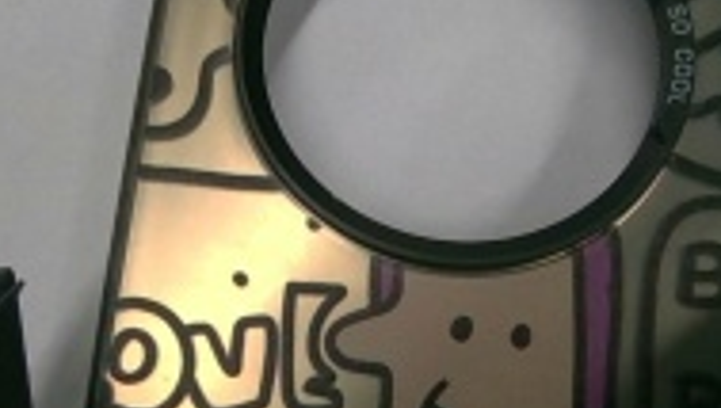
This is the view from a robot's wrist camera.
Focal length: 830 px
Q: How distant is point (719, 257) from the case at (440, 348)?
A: The segment joining the case at (440, 348) and point (719, 257) has a length of 0.036 metres.
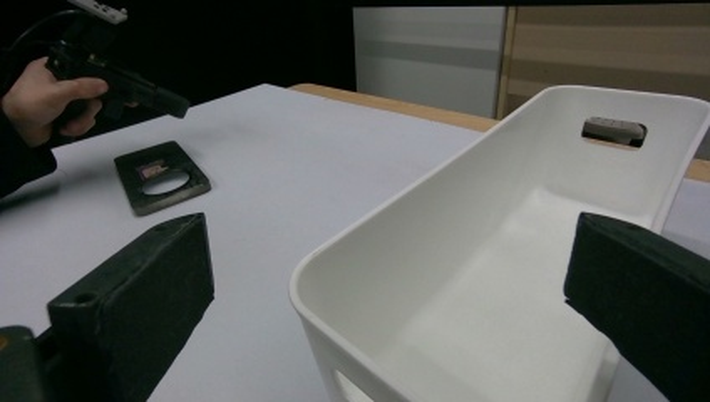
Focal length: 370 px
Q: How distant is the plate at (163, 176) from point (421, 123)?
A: The segment joining point (421, 123) and the plate at (163, 176) has a length of 0.330 metres.
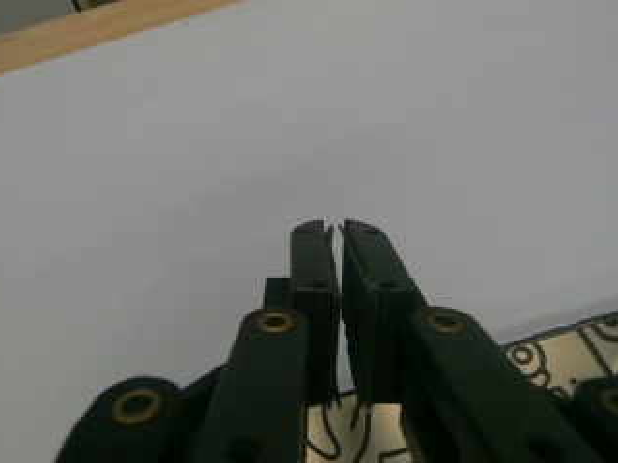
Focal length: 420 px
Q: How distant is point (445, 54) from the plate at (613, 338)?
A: The segment joining the plate at (613, 338) and point (445, 54) has a length of 0.173 metres.
